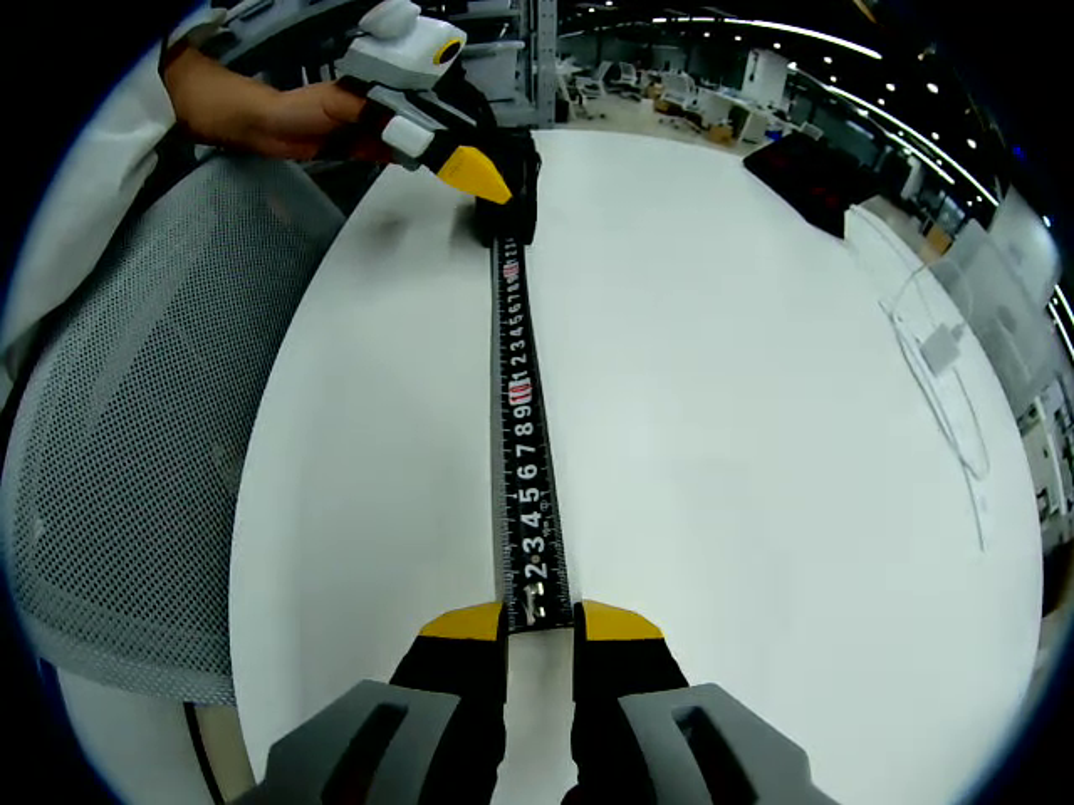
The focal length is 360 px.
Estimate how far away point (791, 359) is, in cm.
19.4
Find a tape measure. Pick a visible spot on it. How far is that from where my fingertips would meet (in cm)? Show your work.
Where the fingertips would meet: at (552, 588), depth ≈ 12.5 cm
Tape measure: at (527, 512), depth ≈ 13.9 cm
Ahead = object depth - fingertip depth = 13.9 - 12.5 = 1.4 cm
Right of the fingertips ≈ -1.0 cm
Down from the fingertips ≈ -2.7 cm
Distance = √(ahead² + right² + down²) = √(1.4² + (-1.0)² + (-2.7)²) = 3.2 cm
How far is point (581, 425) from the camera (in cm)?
16.8
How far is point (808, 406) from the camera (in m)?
0.177
